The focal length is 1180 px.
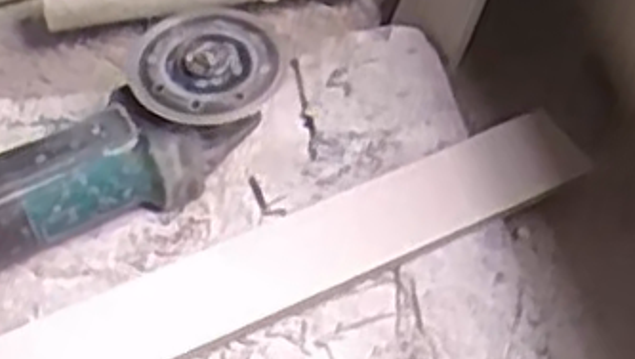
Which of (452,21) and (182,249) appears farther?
(452,21)

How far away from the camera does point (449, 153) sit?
0.758 meters

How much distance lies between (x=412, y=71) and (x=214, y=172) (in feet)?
0.505

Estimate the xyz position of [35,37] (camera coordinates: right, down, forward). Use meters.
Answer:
(-0.211, -0.107, 0.870)

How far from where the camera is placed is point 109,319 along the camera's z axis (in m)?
0.737

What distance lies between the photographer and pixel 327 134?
2.543ft

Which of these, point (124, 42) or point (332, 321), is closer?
point (332, 321)

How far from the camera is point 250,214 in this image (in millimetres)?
755

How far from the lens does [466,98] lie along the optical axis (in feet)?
2.724

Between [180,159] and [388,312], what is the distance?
0.506 ft

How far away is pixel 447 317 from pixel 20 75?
368 mm

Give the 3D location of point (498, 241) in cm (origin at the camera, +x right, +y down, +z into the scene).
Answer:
(11.1, 3.8, 73.7)

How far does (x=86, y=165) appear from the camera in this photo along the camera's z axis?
702mm

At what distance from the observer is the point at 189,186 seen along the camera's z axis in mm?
731

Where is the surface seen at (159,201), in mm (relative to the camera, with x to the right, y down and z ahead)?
(-100, 14, 739)

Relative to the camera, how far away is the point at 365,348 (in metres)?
0.693

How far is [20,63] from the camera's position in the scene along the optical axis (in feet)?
2.822

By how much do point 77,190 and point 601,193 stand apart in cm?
32.6

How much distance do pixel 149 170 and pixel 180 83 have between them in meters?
0.056

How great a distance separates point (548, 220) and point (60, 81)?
35.7cm
